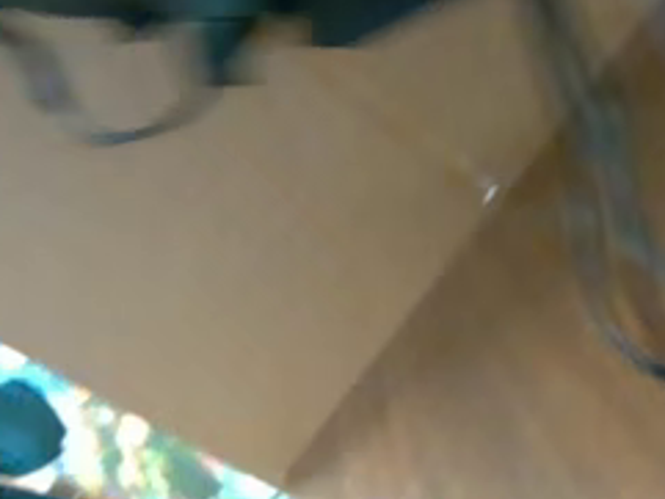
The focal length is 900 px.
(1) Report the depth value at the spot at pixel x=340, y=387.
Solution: 962 millimeters
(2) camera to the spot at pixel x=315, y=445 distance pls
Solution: 966 millimeters
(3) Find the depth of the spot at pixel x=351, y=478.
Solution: 833 millimeters
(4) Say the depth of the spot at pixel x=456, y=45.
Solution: 865 millimeters
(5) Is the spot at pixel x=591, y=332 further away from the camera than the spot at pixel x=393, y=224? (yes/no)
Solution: no
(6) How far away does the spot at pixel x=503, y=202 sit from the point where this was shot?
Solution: 904 millimeters
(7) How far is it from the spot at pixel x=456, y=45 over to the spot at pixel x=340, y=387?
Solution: 372 millimeters
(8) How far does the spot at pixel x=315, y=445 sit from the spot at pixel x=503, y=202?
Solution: 324 millimeters
